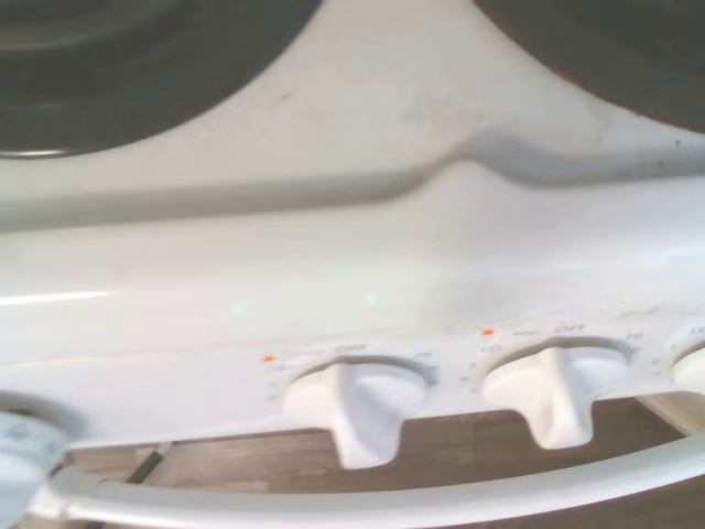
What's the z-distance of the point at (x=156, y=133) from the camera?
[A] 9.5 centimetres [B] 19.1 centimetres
[B]
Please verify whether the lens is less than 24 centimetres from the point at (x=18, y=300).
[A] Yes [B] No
[A]
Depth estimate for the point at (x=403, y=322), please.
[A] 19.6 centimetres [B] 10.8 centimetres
[A]
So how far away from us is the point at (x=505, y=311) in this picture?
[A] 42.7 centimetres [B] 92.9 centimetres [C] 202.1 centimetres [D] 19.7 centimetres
[D]
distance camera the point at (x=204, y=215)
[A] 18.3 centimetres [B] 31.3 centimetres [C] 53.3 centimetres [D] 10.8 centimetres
[A]
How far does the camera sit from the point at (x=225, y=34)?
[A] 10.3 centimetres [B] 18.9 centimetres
[B]
